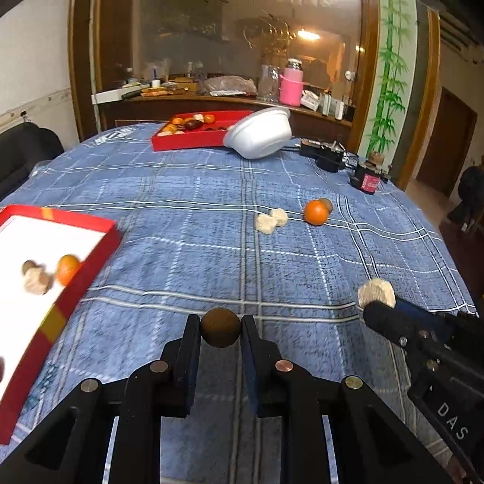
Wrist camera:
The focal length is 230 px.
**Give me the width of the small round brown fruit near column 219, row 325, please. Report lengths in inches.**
About 0.8 inches, judging by the image.

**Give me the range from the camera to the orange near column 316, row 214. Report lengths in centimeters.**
The orange near column 316, row 214 sits about 27.0 centimeters away.

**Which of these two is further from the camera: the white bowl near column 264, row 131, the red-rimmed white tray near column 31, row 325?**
The white bowl sits farther back.

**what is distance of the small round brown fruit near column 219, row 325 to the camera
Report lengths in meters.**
That's 0.110 meters.

